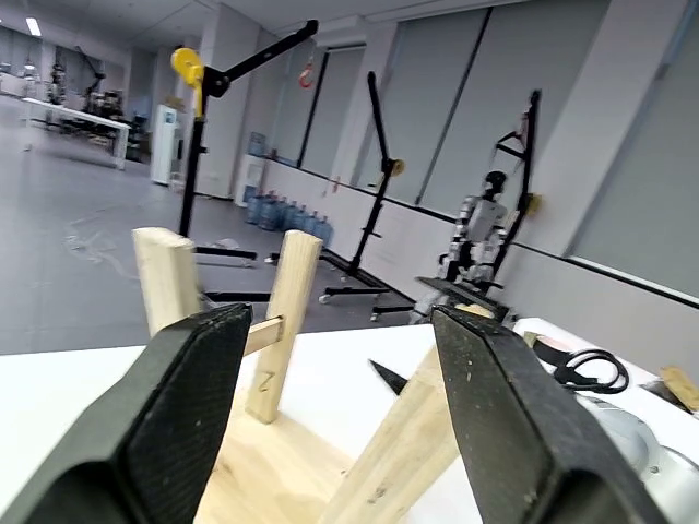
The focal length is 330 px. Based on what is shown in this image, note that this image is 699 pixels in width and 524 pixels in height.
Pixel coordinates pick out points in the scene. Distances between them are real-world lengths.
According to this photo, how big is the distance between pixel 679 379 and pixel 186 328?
4.349ft

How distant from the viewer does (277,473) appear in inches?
13.66

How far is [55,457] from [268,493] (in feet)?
1.089

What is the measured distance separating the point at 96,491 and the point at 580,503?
6.9cm

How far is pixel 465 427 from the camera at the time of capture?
0.247 ft

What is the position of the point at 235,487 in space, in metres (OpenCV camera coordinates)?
(-0.110, 0.195, 0.321)

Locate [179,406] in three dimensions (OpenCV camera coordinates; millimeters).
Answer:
(-31, 22, 62)

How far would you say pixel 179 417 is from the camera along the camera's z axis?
0.202 ft

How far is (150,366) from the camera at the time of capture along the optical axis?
0.062m

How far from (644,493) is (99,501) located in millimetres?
77

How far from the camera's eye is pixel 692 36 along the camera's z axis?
1.771 meters

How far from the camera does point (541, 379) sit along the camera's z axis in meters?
0.060

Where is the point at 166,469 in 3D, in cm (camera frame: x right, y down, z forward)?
(-3.2, 3.2, 5.8)

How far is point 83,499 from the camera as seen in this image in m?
0.047

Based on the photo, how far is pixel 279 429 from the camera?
40.1cm

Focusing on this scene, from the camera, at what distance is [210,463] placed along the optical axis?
0.075 m
